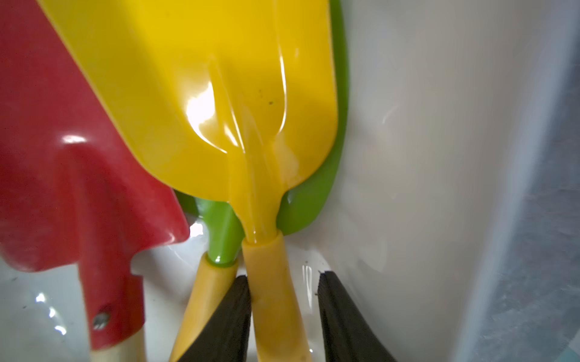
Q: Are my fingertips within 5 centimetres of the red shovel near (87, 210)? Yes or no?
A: No
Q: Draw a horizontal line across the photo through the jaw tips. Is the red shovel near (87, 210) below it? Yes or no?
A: No
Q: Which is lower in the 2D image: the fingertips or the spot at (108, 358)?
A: The spot at (108, 358)
